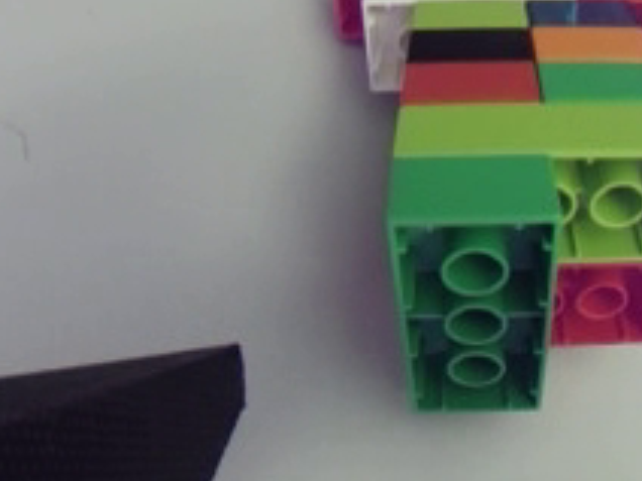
(1) Which object, the spot at 461,195 or the spot at 325,479, has more distance to the camera?
Solution: The spot at 325,479
(2) Could you estimate how far the spot at 607,467 is from the camera? I need it in millimetres.
Solution: 171 millimeters
(3) From the spot at 222,25, how far is the spot at 325,479? I need it in millimetres.
Solution: 167 millimeters
